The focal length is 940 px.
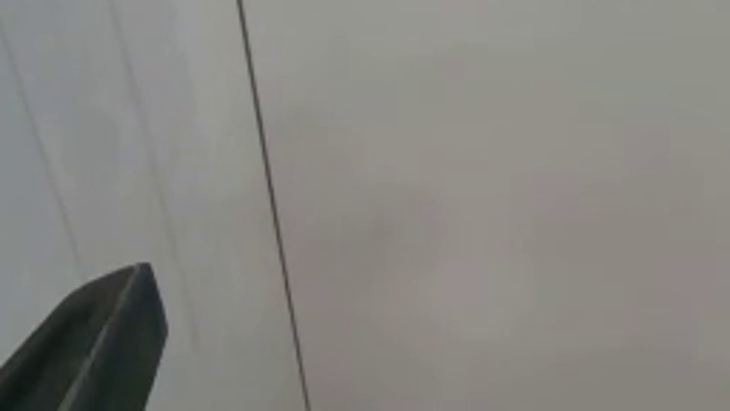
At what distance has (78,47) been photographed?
34.4 centimetres

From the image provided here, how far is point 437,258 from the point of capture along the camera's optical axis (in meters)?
0.601

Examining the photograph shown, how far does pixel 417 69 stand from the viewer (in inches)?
20.85

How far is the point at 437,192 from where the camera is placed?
1.881ft

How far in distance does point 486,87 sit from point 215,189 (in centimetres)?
16.3

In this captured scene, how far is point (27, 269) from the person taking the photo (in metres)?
0.300

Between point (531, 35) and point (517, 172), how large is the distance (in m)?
0.086

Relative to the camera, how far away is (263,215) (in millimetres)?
588

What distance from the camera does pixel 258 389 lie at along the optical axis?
0.639 metres

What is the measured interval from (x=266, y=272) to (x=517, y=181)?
0.172m

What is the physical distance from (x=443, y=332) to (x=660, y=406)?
0.185 m

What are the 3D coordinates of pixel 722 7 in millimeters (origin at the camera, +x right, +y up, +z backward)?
(195, 107, -507)

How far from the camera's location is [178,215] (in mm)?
462

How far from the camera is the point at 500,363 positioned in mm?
652

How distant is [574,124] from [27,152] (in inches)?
13.21

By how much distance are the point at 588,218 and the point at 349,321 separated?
17.4cm

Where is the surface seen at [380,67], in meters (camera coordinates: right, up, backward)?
(0.010, 0.075, -0.529)

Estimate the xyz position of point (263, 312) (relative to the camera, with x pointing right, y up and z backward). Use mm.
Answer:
(-67, -72, -627)
